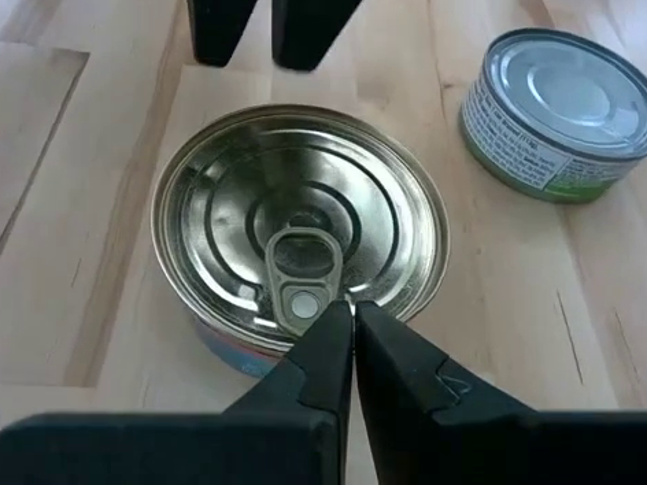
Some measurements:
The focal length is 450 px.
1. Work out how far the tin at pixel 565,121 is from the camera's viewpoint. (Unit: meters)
0.175 m
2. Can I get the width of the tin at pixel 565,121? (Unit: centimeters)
7.2 cm
